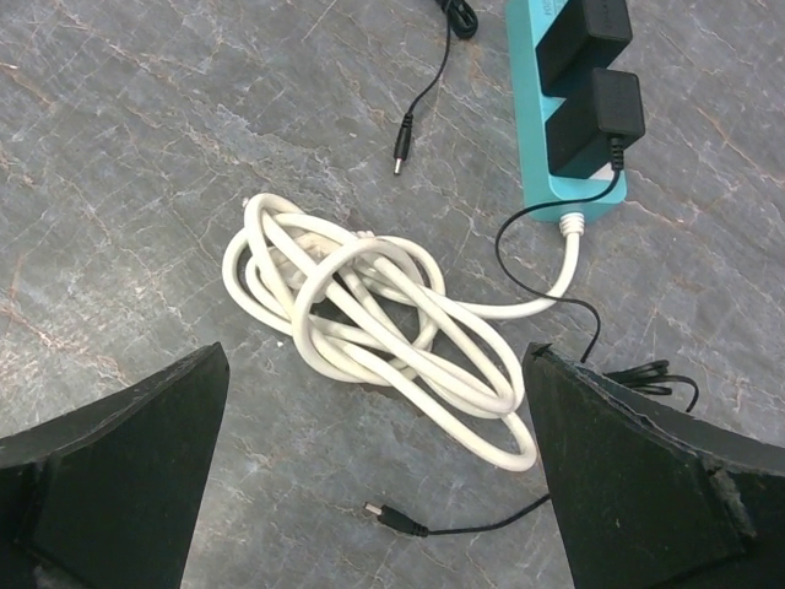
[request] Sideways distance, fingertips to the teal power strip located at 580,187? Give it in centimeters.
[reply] right 11.2
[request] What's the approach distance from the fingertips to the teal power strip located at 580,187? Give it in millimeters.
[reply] 150
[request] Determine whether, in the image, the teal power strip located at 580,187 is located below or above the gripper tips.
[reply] above
